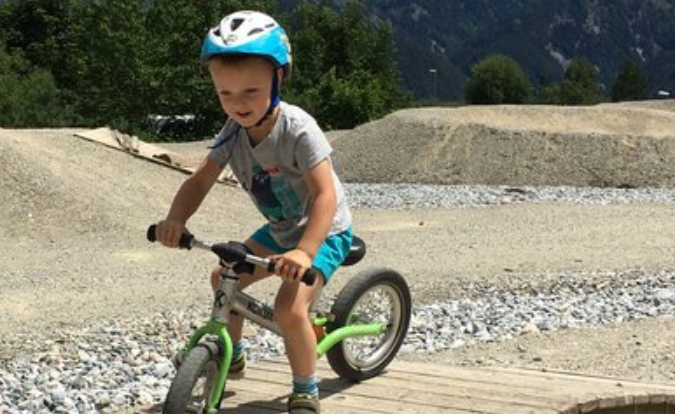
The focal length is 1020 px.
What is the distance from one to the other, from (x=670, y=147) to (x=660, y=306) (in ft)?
81.3

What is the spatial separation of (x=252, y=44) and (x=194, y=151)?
35717 mm

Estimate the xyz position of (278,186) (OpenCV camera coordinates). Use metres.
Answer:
(-0.33, -0.12, 5.72)

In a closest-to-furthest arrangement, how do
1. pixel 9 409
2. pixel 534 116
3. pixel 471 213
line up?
pixel 9 409 < pixel 471 213 < pixel 534 116

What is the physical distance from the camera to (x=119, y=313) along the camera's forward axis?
478 inches

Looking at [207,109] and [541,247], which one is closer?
[541,247]

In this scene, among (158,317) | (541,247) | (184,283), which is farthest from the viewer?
(541,247)

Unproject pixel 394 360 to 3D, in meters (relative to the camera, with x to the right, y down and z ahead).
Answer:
(0.39, 1.09, 7.34)

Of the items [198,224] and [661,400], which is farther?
[198,224]

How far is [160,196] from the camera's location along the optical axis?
2325 cm

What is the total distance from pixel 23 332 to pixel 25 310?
149cm

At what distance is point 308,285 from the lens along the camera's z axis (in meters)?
5.48

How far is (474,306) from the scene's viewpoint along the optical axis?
1284 cm

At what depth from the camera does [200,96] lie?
62.4 m

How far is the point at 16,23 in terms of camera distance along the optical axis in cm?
7616

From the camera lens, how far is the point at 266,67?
17.4ft

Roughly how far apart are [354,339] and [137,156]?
19.5 m

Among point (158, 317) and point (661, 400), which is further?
point (158, 317)

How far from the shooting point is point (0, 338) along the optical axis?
10716 millimetres

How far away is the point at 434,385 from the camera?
21.7ft

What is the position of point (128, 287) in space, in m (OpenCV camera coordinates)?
(-2.94, 1.13, 14.10)

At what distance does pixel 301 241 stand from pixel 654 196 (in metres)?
28.1

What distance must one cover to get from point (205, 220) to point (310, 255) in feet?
53.9
